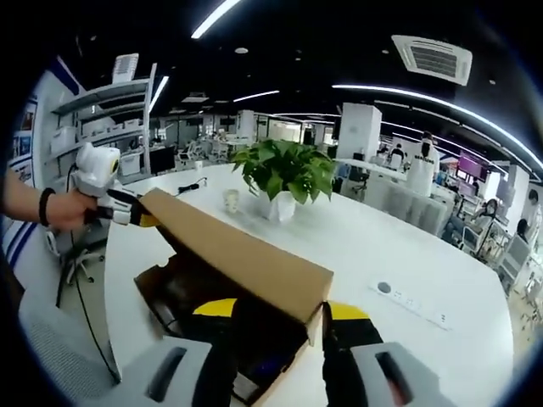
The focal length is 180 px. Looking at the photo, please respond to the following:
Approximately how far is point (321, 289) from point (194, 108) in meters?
7.098

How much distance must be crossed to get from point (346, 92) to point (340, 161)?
2.436 meters

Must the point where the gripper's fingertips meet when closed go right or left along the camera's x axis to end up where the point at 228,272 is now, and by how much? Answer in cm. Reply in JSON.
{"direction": "left", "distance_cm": 4.7}

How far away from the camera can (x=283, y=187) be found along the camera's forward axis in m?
0.590

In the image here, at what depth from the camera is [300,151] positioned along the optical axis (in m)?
0.547

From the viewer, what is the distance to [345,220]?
74.1cm

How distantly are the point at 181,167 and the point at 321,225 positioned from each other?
442.2cm

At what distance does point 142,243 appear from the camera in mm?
451

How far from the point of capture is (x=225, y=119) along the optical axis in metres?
5.761

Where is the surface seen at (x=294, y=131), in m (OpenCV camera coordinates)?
(0.535, -3.116, 5.832)

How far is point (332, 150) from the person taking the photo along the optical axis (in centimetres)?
521.8

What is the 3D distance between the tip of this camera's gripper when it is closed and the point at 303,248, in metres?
0.417

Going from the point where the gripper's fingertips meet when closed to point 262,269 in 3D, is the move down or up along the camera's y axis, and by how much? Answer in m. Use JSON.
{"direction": "up", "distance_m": 0.022}

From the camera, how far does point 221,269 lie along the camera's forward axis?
120 mm

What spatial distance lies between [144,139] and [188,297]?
1.991 meters

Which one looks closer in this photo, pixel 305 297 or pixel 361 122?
pixel 305 297

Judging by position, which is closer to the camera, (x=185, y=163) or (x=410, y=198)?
(x=410, y=198)

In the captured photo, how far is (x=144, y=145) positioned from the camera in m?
1.400

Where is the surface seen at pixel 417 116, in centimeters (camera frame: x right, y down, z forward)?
(424.2, -313.4, 359.4)

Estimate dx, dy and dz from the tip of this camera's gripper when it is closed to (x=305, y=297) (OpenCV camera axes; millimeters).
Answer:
(3, -10, -32)

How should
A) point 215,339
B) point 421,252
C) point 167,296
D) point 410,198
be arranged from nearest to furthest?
point 215,339
point 167,296
point 421,252
point 410,198

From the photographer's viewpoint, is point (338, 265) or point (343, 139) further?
point (343, 139)

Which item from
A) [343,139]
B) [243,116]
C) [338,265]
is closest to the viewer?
[338,265]

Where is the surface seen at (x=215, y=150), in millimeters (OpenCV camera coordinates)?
(-1933, -2056, 4902)

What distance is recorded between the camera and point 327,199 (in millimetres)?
973

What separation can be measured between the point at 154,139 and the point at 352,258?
22.331 feet

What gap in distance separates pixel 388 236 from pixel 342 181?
3736 mm
